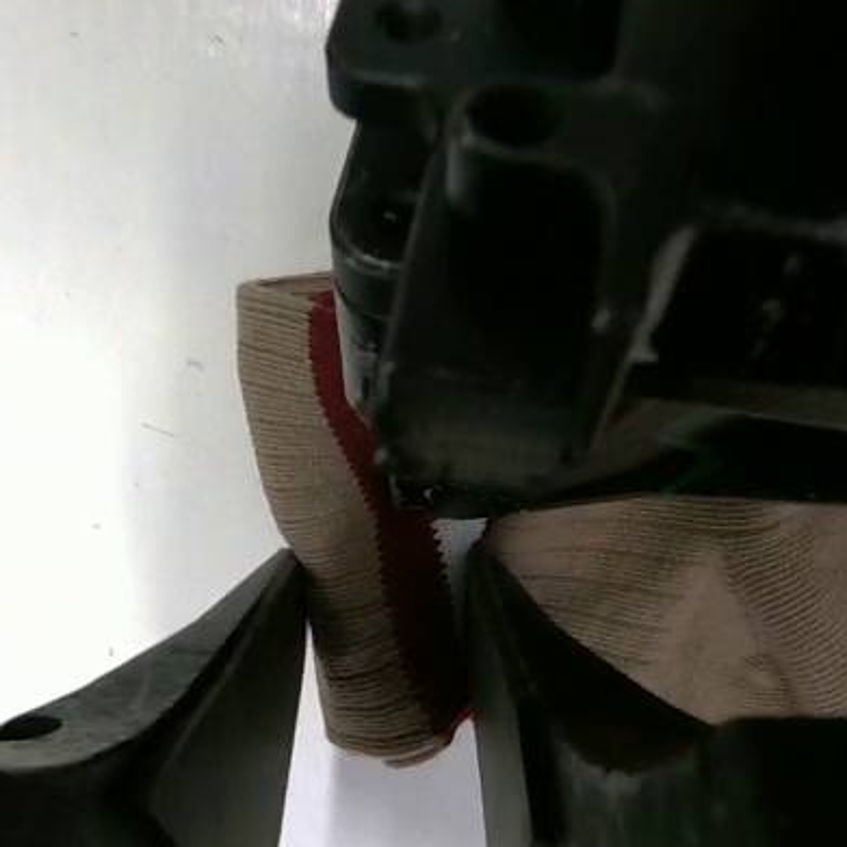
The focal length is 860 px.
Input: Should I advise someone starting from the red strip to search to the left in the image for the long tan-brown cloth sock near [737, 607]?
A) yes
B) no
Output: B
Input: Which of the red strip or the long tan-brown cloth sock near [737, 607] could be slid right, as the camera sees it, without getting any closer to the other?
A) the long tan-brown cloth sock
B) the red strip
Output: A
